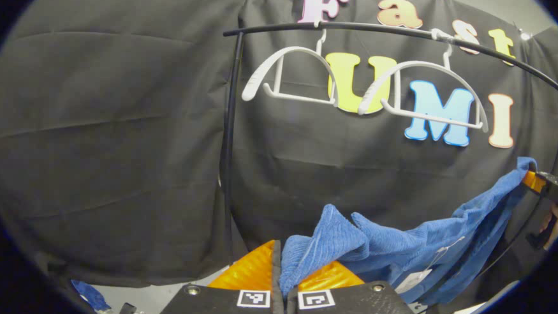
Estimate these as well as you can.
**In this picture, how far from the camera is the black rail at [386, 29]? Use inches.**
Its depth is about 10.5 in.

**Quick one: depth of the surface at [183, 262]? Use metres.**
It's 0.863 m away.

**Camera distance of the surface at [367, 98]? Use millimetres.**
About 219 mm.

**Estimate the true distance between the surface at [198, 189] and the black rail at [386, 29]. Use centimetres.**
About 98.9 cm, straight-line.

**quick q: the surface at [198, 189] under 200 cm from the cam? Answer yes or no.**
Yes.

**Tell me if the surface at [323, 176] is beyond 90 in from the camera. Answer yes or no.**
No.

